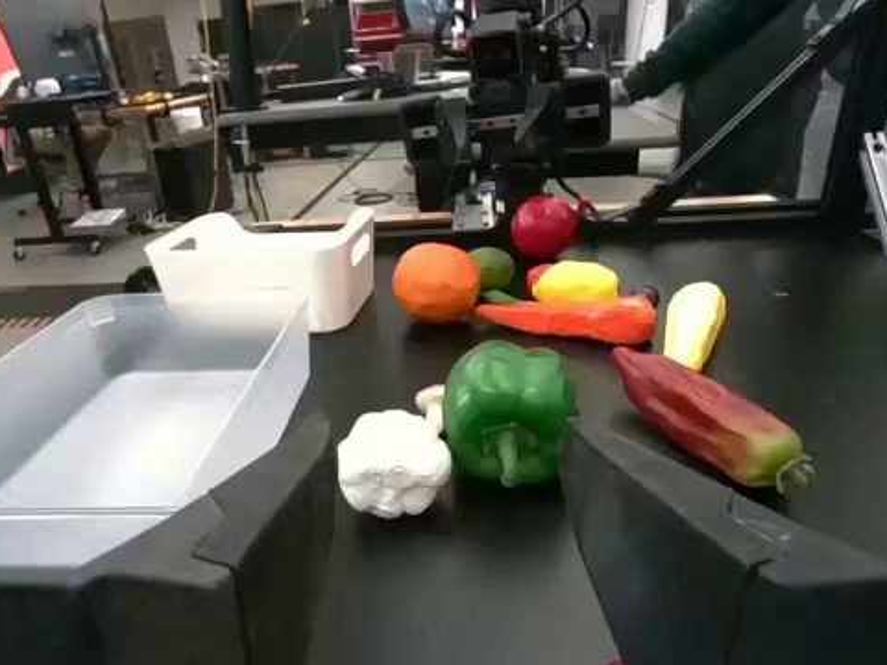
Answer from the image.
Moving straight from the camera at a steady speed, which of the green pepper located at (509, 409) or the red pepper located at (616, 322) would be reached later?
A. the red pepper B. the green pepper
A
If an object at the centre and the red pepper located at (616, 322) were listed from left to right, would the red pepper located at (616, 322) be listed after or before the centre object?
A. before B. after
B
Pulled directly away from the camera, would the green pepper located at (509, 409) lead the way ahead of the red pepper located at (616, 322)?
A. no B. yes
A
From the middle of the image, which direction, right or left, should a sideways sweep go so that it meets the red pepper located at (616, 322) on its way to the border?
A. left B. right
B
